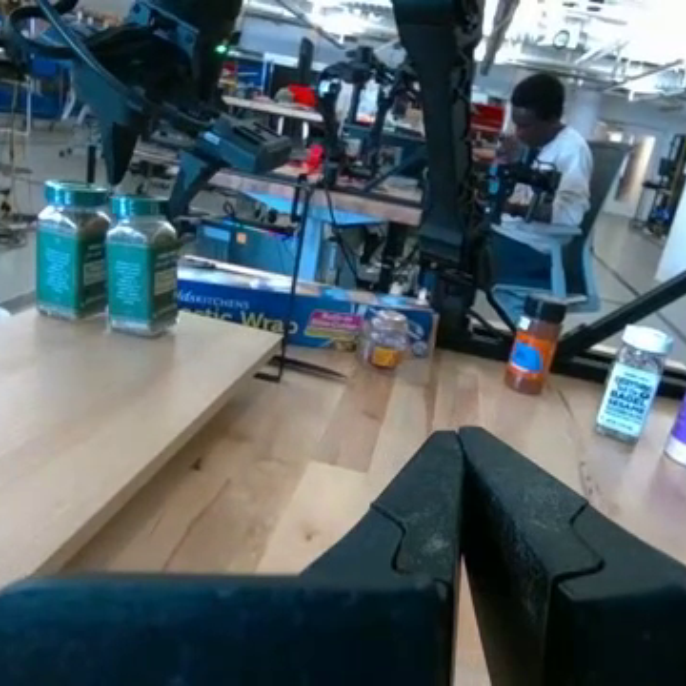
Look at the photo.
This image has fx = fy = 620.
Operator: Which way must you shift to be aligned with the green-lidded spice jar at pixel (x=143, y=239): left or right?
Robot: left
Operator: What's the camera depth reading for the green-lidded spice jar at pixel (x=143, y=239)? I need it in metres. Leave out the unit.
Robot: 0.467
